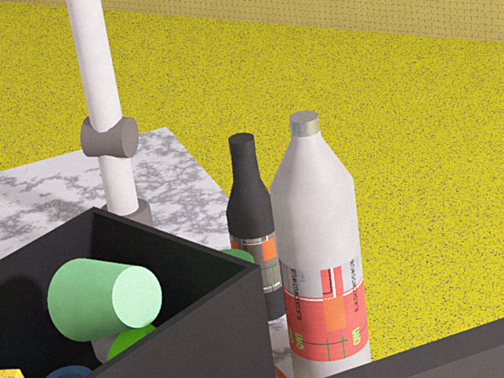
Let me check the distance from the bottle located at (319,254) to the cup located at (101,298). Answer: 0.2 m
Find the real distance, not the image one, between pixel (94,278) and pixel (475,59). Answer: 3.0 m
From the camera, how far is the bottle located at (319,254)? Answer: 1.4 m
